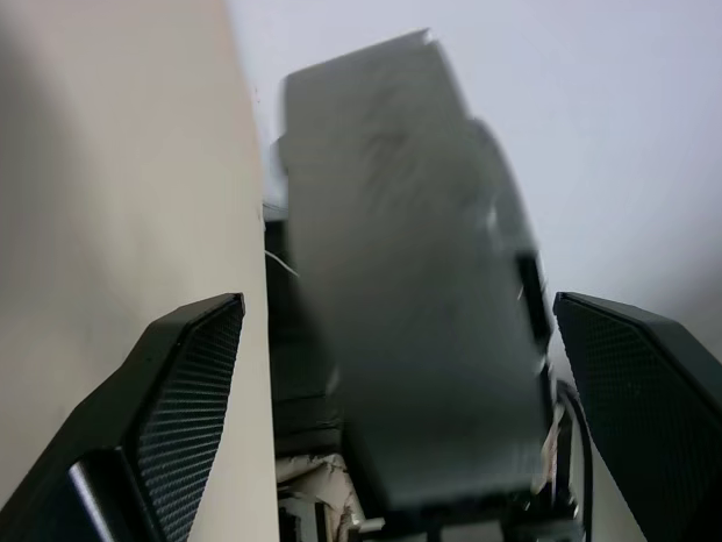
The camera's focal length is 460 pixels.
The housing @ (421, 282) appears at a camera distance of 91 mm.
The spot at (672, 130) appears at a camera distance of 831 mm.
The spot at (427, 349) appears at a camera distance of 89 mm.
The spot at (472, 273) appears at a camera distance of 91 mm.
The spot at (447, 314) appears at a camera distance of 90 mm.
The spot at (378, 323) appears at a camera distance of 91 mm.
